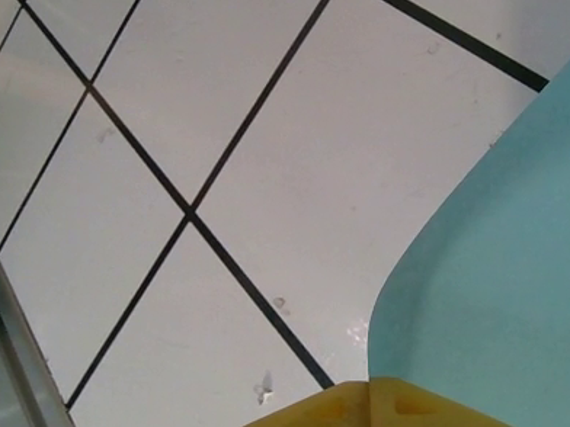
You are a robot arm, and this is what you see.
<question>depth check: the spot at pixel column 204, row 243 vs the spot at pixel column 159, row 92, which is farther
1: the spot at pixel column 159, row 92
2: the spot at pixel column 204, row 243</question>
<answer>1</answer>
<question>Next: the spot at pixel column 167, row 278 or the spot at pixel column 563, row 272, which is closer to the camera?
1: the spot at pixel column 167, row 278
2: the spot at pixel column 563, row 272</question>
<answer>2</answer>
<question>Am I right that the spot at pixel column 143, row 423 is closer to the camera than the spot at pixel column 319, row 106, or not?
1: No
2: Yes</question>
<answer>1</answer>
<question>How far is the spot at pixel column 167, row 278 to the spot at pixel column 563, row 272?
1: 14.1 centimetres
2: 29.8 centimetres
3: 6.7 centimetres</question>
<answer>1</answer>
